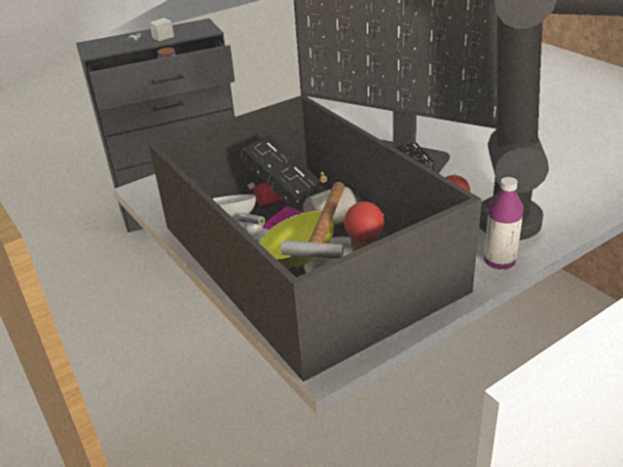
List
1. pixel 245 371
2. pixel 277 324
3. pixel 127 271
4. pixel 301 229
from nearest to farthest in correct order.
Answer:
pixel 277 324 < pixel 301 229 < pixel 245 371 < pixel 127 271

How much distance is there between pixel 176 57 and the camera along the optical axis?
2704mm

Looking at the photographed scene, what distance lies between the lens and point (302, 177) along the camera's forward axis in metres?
1.521

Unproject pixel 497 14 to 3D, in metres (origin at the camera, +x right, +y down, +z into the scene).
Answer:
(0.333, -0.392, 1.228)

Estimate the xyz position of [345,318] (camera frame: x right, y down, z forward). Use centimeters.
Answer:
(5.8, 14.6, 118.3)

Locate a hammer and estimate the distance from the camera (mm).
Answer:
(319, 233), 1277 mm

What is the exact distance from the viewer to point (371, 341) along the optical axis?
4.117 feet

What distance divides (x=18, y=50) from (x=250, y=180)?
3.780m

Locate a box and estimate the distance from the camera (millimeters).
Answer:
(279,170), 1517 millimeters

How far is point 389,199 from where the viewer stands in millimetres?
1481

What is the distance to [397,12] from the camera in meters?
1.581

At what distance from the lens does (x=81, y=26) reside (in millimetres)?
5280

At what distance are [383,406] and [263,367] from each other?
452 millimetres

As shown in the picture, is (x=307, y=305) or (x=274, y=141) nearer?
(x=307, y=305)

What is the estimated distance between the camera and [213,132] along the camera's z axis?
1559mm

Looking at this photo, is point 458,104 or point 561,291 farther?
point 561,291

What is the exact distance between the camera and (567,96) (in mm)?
2067

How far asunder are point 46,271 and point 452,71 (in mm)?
2090

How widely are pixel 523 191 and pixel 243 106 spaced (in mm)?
3020
